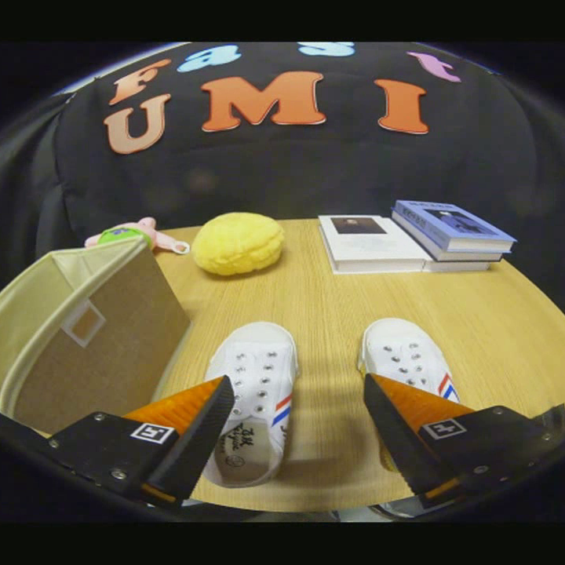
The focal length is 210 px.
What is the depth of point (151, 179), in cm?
49.4
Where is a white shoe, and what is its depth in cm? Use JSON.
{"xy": [400, 355], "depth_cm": 15.5}
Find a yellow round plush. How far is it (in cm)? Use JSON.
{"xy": [239, 240], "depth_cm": 28.7}
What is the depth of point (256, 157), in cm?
49.2
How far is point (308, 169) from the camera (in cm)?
51.5
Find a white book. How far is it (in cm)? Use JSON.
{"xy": [369, 246], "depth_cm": 34.1}
